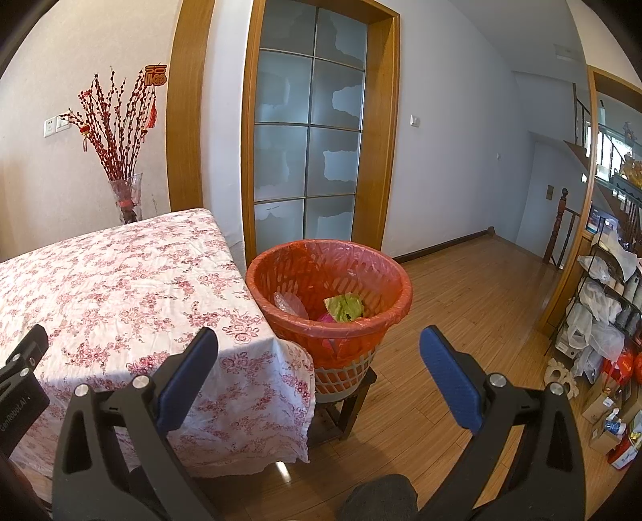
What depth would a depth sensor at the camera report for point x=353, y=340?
0.32 m
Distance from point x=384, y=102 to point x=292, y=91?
0.63 m
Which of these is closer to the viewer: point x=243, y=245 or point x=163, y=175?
Point x=163, y=175
